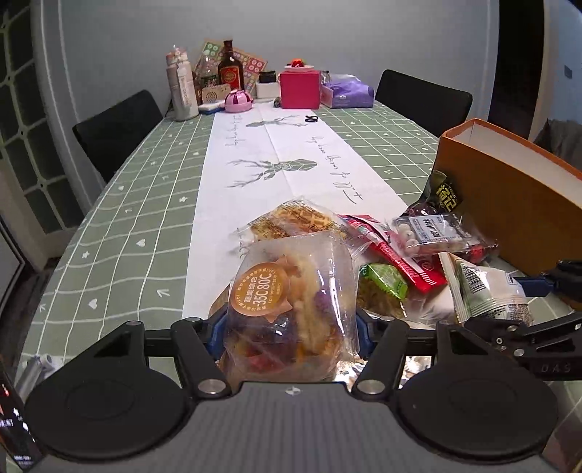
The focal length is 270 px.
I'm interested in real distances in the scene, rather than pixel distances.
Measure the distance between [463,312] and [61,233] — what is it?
1910mm

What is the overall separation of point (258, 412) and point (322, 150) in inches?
19.90

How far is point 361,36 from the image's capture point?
857mm

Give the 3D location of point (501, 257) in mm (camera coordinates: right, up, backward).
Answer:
(267, -18, -270)

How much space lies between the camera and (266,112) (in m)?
0.746

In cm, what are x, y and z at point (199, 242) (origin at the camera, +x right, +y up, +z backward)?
(-11.1, 0.1, -31.5)

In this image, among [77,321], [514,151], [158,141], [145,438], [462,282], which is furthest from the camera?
[158,141]

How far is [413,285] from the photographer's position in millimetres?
228

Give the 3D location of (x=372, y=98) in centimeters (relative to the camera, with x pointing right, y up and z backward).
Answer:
(25.8, 46.3, -75.9)

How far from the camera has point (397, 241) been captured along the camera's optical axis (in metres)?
0.266

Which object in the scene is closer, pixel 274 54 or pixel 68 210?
pixel 274 54

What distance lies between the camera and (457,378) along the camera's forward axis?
55 mm

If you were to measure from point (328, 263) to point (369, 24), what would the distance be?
118.1cm

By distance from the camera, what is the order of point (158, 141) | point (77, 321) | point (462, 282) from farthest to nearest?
point (158, 141)
point (77, 321)
point (462, 282)

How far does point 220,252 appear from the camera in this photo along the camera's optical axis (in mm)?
300

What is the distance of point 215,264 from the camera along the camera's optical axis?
28.6 centimetres

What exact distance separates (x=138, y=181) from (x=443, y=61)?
137.0 centimetres

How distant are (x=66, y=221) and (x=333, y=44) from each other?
5.646ft

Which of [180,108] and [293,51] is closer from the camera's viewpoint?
[180,108]

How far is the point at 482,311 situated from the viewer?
0.165 meters

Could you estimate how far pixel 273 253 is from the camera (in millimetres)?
146

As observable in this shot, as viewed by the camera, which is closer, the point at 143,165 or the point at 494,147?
the point at 494,147

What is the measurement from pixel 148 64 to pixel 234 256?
1.006 metres
